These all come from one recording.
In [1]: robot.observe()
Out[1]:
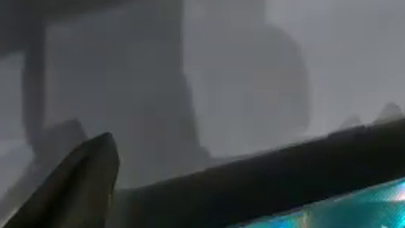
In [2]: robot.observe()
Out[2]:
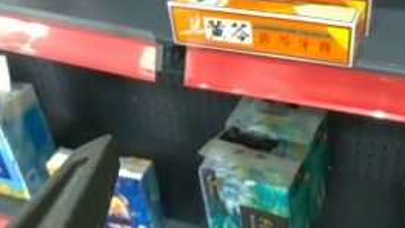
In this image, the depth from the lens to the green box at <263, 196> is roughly 65.4 centimeters.
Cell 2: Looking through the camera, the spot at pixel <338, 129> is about 87.1 centimeters away.
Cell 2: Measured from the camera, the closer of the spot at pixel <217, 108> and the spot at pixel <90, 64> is the spot at pixel <90, 64>.
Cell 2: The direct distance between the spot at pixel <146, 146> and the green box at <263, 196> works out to 40.1 centimeters.
